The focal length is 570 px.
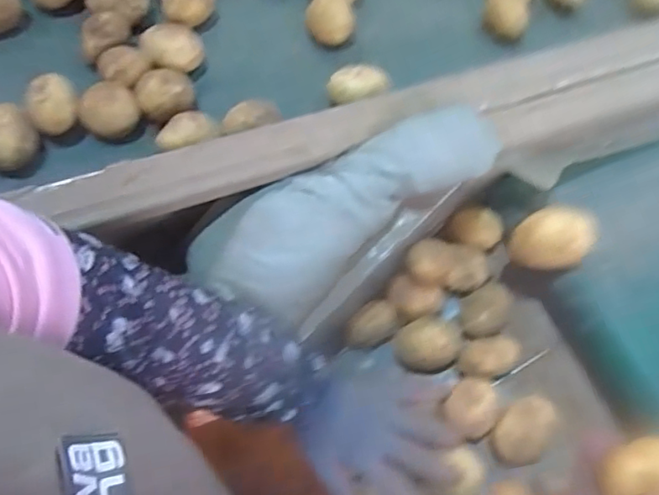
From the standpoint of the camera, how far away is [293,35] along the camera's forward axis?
644 mm

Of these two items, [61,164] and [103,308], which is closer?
[103,308]

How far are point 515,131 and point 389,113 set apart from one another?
12.8 cm

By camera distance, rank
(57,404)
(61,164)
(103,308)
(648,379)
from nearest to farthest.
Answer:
(57,404) < (103,308) < (648,379) < (61,164)

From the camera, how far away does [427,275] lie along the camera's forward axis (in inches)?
22.57

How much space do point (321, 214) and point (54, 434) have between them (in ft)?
0.969

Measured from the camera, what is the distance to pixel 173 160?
1.611 ft

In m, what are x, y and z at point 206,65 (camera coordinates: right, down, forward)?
(-0.131, -0.193, 0.609)

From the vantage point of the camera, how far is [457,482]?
51.3cm

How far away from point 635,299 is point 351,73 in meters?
0.347

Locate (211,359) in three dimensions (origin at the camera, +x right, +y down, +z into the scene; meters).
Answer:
(-0.086, 0.081, 0.418)

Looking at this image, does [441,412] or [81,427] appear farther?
[441,412]

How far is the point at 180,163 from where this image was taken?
0.491m

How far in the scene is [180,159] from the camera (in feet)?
1.616

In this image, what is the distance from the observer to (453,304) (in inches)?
24.75

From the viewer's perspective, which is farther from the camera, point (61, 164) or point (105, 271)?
point (61, 164)

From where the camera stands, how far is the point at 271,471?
1.117m

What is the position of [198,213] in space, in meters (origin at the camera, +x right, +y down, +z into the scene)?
(-0.125, -0.033, 0.549)

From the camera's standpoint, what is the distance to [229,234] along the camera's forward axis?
0.500 meters

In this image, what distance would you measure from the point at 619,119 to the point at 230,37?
428 millimetres

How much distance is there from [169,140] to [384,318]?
27.8 cm

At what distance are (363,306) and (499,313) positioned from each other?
13.9 centimetres

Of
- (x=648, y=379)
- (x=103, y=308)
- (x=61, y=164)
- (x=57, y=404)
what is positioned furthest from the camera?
(x=61, y=164)
